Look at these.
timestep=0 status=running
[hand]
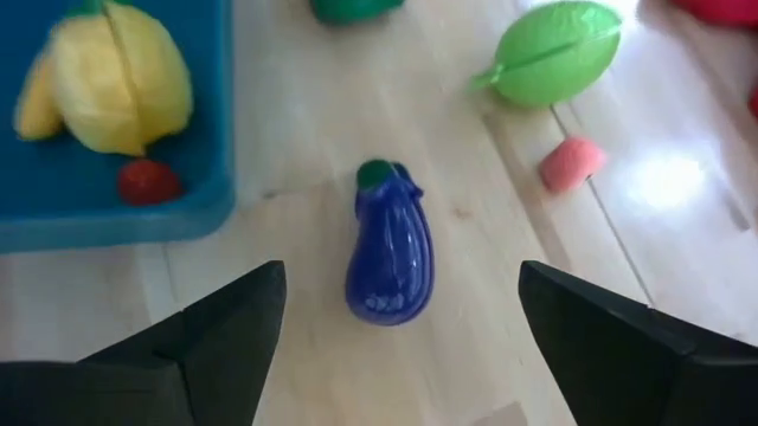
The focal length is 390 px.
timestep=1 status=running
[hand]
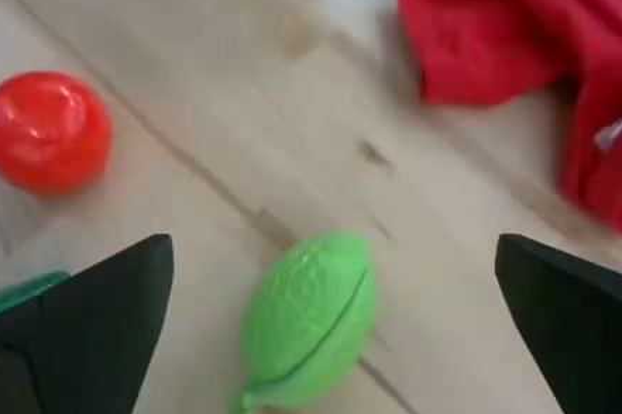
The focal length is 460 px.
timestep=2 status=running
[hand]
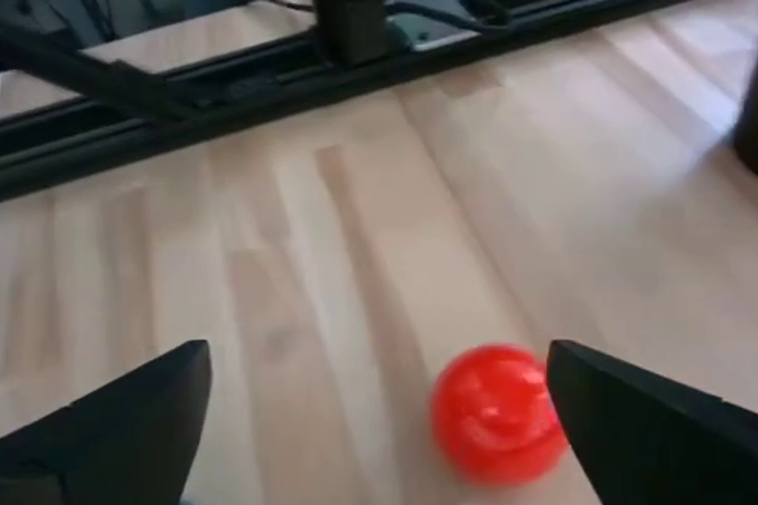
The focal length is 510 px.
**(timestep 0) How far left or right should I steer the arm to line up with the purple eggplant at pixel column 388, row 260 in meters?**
0.006 m to the left

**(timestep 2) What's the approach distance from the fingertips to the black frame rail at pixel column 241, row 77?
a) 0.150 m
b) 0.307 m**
b) 0.307 m

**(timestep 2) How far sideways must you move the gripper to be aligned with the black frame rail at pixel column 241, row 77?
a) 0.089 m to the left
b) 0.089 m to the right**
a) 0.089 m to the left

